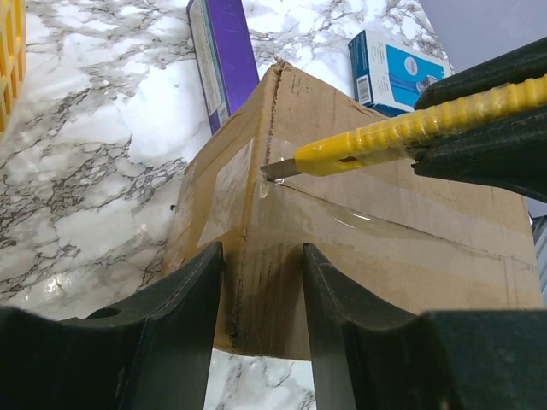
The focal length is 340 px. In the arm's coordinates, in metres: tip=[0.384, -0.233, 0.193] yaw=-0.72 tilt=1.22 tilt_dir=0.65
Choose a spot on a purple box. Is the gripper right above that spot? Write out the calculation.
Purple box: at (226, 64)
Where the gripper would land: (261, 251)
Offset right in the picture ~ 0.019 m, ignoring height (the point only appears left of the landing spot because of the viewpoint)
Offset up in the picture ~ 0.195 m
Picture right, in the arm's axes = (cos(yaw), sin(yaw)) = (cos(-0.72), sin(-0.72)) = (0.752, -0.659)
Picture up, in the arm's axes = (-sin(yaw), cos(yaw)) = (0.659, 0.752)
Move = offset right * picture right + offset up * picture up = 0.019 * (0.752, -0.659) + 0.195 * (0.659, 0.752) = (0.143, 0.134) m
Target = tip + move = (0.384, -0.233) + (0.143, 0.134) = (0.527, -0.099) m
Length of the move = sqrt(0.143**2 + 0.134**2) = 0.196 m
Lined up (within 0.02 m)? 0.196 >= 0.02, so no
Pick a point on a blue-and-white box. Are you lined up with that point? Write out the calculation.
Blue-and-white box: at (394, 73)
Where the gripper would land: (261, 251)
Offset right in the picture ~ 0.274 m
Offset up in the picture ~ 0.296 m
Picture right, in the arm's axes = (cos(yaw), sin(yaw)) = (cos(-0.72), sin(-0.72)) = (0.752, -0.659)
Picture up, in the arm's axes = (-sin(yaw), cos(yaw)) = (0.659, 0.752)
Move = offset right * picture right + offset up * picture up = 0.274 * (0.752, -0.659) + 0.296 * (0.659, 0.752) = (0.401, 0.042) m
Target = tip + move = (0.384, -0.233) + (0.401, 0.042) = (0.785, -0.191) m
Length of the move = sqrt(0.401**2 + 0.042**2) = 0.403 m
Lined up (within 0.02 m)? 0.403 >= 0.02, so no
